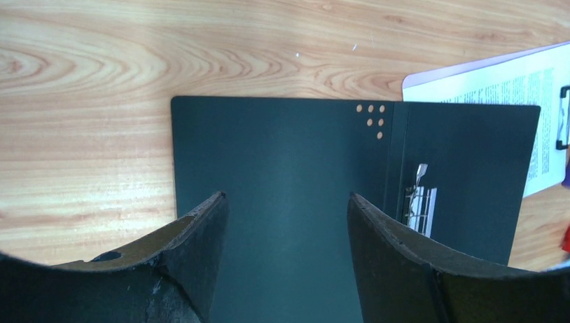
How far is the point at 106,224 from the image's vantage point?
26.4 cm

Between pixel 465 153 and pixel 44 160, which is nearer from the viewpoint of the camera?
pixel 44 160

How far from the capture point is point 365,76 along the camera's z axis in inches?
12.64

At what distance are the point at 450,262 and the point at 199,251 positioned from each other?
0.073 metres

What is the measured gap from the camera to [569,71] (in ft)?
1.414

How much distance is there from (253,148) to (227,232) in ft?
0.289

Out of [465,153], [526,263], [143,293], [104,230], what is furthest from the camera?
[526,263]

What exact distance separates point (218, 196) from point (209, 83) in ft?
0.541

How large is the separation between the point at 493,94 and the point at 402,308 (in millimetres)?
415

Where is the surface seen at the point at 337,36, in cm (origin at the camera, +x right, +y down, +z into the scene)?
(5.3, -12.5, 30.1)

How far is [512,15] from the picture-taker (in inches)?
14.74

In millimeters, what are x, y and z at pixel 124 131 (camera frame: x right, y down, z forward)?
(-134, -25, 254)

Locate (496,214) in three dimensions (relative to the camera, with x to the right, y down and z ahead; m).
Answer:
(0.317, 0.079, 0.441)

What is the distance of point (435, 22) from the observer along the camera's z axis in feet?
1.106

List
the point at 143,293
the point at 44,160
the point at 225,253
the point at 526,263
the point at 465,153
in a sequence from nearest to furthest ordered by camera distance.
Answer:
1. the point at 143,293
2. the point at 44,160
3. the point at 225,253
4. the point at 465,153
5. the point at 526,263

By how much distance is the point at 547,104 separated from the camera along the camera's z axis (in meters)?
0.430

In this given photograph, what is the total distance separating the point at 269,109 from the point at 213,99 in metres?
0.053

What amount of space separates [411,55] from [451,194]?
0.193m

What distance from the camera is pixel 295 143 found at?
308 millimetres

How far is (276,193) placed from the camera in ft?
1.026

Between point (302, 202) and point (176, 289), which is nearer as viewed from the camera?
point (176, 289)

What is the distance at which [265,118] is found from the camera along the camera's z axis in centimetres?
29.2

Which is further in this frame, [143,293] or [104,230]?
[104,230]
